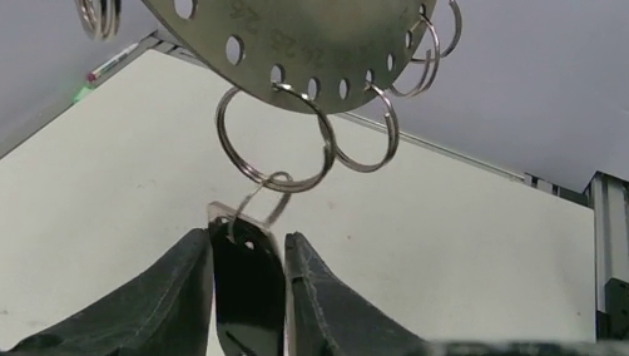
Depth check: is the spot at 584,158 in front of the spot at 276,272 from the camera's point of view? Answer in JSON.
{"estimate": false}

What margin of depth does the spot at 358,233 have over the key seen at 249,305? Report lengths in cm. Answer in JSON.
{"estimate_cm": 52.6}

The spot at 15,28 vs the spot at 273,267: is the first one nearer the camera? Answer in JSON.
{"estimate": false}

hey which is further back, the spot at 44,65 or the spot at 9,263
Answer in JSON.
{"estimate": "spot at 44,65"}

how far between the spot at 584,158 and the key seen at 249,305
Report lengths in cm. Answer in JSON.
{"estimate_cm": 79.7}

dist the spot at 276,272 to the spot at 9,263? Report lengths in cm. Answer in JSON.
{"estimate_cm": 51.1}

